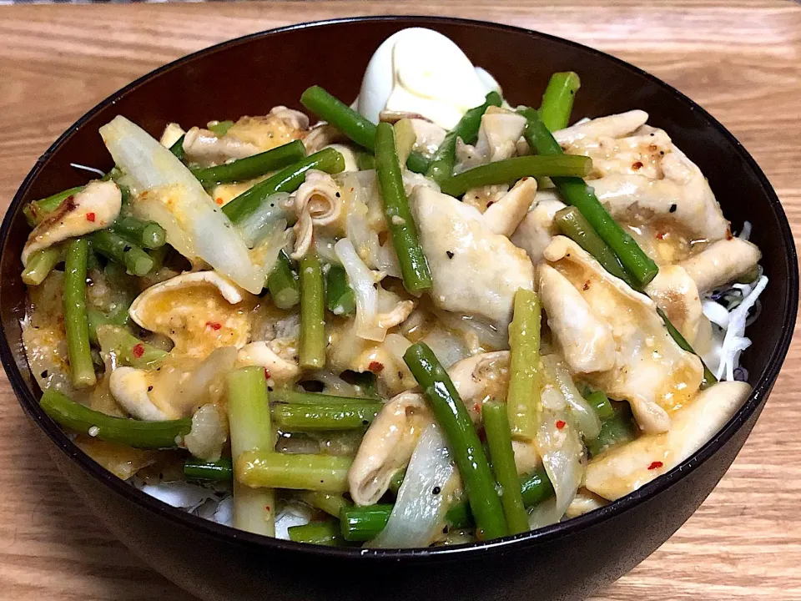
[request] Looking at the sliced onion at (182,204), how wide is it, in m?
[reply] 0.012 m
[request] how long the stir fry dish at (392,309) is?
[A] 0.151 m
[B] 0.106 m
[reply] [A] 0.151 m
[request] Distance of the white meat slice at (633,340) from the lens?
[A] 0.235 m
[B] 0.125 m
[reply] [A] 0.235 m
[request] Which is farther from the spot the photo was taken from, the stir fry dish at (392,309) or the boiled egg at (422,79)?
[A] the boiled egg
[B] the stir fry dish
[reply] [A] the boiled egg
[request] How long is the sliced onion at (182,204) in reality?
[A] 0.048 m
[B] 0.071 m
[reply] [A] 0.048 m
